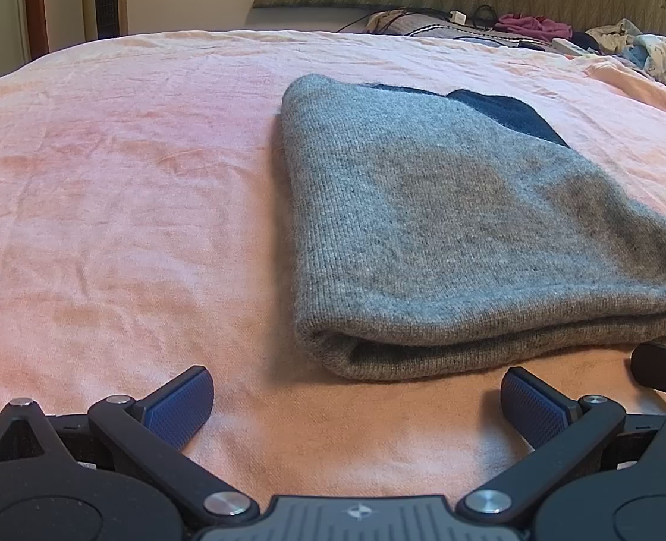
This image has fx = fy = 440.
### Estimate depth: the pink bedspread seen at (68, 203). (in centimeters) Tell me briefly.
20 cm or so.

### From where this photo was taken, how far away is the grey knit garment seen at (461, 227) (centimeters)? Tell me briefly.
Roughly 18 cm.

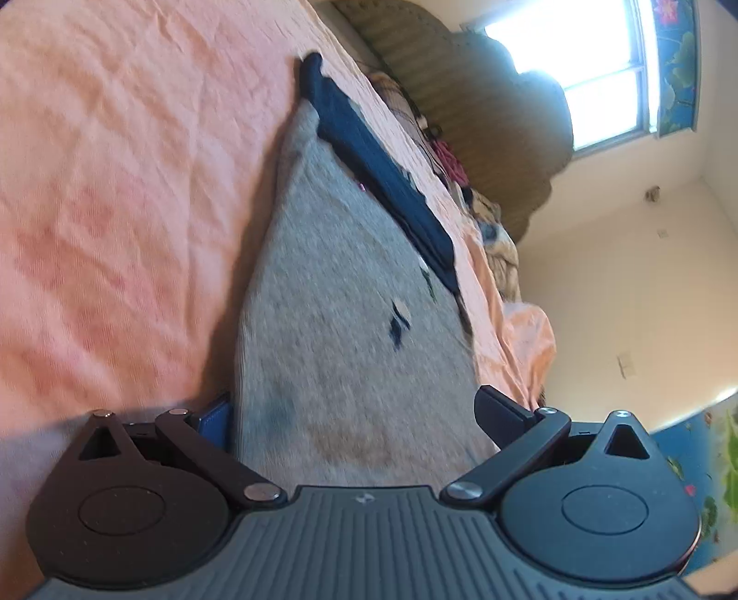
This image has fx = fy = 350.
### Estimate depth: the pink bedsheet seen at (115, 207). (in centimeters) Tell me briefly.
11 cm or so.

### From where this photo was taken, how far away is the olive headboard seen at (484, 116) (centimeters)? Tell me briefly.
Roughly 144 cm.

